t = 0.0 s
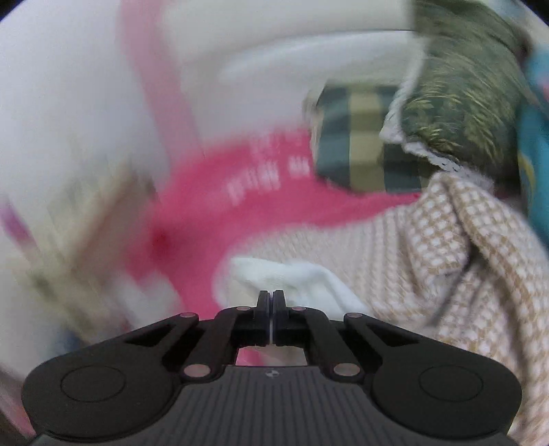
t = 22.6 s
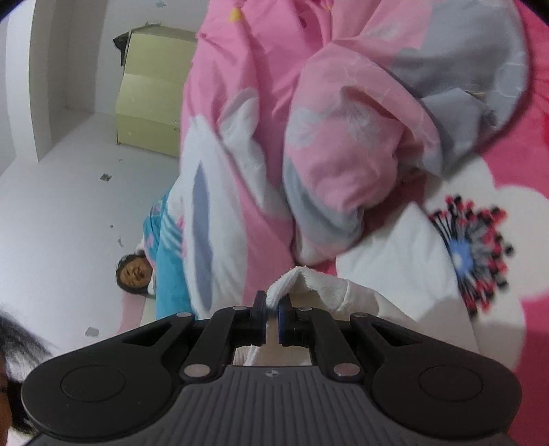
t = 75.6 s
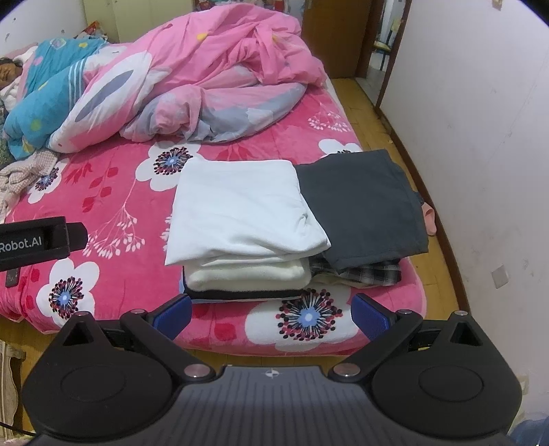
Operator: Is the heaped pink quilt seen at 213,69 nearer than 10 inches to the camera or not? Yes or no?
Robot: No
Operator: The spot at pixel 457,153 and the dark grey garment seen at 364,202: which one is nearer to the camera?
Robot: The dark grey garment seen at 364,202, I think.
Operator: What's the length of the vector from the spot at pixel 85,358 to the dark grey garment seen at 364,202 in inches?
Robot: I'd say 20 inches.
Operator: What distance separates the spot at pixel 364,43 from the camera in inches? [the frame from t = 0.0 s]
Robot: Around 14 inches.
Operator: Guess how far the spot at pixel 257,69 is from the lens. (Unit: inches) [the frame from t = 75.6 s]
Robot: Roughly 35 inches.
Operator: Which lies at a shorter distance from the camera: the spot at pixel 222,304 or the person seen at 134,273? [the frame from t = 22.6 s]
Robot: Should be the spot at pixel 222,304.
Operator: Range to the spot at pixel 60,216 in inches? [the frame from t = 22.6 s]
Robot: Around 53 inches.
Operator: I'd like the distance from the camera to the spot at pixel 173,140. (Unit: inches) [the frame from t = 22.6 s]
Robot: Estimated at 69 inches.
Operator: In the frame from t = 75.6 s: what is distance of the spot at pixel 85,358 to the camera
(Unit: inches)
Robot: Maybe 2 inches.
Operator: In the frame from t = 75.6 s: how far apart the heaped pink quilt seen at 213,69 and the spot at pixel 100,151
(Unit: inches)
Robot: Close to 21 inches.
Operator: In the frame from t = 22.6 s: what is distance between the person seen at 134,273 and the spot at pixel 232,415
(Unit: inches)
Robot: Roughly 49 inches in a straight line.
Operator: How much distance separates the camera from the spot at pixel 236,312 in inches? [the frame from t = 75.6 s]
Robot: About 21 inches.
